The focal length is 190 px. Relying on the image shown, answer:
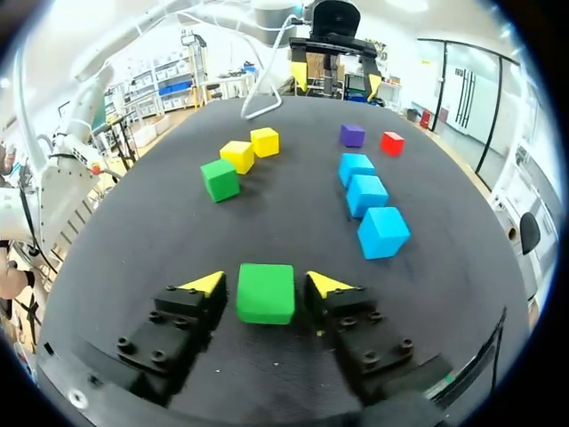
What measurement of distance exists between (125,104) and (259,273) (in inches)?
130.88

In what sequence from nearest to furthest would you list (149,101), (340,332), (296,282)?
(340,332)
(296,282)
(149,101)

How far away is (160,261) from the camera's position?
0.135 m

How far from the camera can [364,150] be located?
0.270 meters

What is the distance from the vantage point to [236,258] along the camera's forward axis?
140mm

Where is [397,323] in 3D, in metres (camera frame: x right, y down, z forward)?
(0.088, 0.082, 0.091)

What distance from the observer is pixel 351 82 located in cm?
316.8

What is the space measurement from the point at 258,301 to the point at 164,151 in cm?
32.0

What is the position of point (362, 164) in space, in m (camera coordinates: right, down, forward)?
(0.096, -0.046, 0.182)

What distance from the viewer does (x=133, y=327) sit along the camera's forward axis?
0.089 meters

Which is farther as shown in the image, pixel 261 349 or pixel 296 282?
pixel 296 282

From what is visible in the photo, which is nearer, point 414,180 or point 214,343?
point 214,343

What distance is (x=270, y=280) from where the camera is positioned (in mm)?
94

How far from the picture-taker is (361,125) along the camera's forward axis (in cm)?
35.7

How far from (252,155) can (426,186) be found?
0.821 feet

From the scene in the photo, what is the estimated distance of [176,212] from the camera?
178mm

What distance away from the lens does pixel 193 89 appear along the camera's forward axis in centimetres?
335.5

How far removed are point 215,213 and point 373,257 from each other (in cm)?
14.8

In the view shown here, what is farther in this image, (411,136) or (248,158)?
(411,136)

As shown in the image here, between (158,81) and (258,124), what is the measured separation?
16.267 feet

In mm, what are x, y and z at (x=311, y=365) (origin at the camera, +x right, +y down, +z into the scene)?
(23, 94, 81)

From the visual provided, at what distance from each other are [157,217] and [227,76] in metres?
2.526

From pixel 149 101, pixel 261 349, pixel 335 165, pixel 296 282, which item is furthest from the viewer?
pixel 149 101
